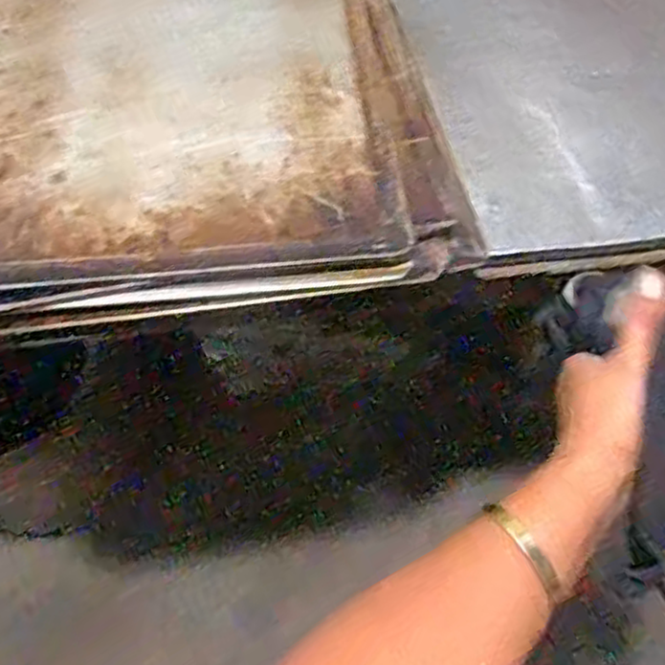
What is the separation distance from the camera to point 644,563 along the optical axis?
389mm

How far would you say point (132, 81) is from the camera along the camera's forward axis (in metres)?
0.547

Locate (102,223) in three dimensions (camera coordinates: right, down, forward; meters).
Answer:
(-0.153, -0.077, 0.483)

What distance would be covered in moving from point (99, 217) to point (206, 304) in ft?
0.309

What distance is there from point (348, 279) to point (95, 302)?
0.164 m

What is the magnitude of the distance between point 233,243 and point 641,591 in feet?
1.025

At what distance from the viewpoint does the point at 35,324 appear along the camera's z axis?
18.39 inches

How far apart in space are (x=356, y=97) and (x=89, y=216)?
0.217 m

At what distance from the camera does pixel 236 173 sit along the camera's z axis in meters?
0.509

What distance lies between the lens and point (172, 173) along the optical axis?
50.9 centimetres

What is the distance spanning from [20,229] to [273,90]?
210mm

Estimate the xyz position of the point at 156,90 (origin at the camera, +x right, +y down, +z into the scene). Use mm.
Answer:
(-138, -192, 546)

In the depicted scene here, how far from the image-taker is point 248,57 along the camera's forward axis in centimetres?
55.9

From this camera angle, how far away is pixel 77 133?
0.523m

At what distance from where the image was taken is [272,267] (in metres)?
0.490

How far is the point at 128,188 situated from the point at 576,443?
335 mm

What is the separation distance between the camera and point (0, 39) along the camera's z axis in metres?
0.554

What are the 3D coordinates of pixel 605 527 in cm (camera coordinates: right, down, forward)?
(14.4, 9.8, 39.5)
